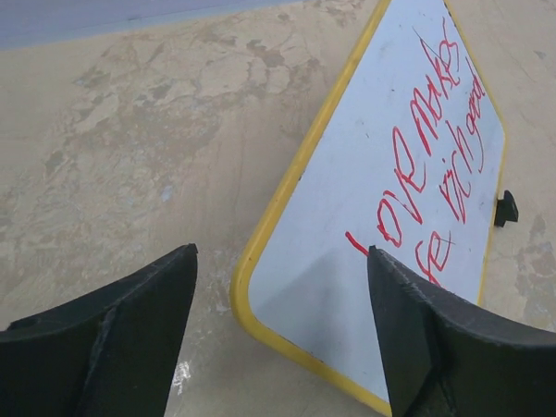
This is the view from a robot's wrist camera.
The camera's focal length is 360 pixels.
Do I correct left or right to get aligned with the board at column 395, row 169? right
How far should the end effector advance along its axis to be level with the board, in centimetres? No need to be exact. 7 centimeters
